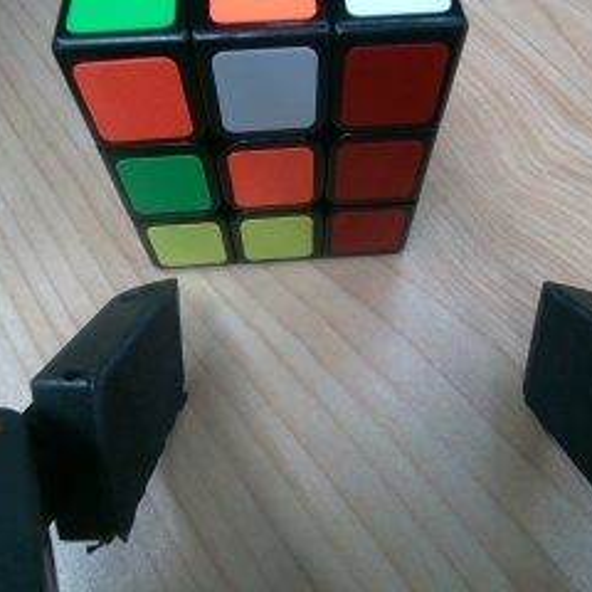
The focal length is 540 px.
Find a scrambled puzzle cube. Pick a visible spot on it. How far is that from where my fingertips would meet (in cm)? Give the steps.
Where the fingertips would meet: pixel (345, 326), depth ≈ 11.2 cm
Scrambled puzzle cube: pixel (262, 104), depth ≈ 8.0 cm
Ahead = object depth - fingertip depth = 8.0 - 11.2 = -3.2 cm
Right of the fingertips ≈ -1.5 cm
Down from the fingertips ≈ -3.5 cm
Straight-line distance = √(ahead² + right² + down²) = √((-3.2)² + (-1.5)² + (-3.5)²) = 5.0 cm
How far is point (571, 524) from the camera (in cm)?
9.2
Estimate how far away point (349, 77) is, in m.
0.076
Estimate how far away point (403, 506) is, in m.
0.094
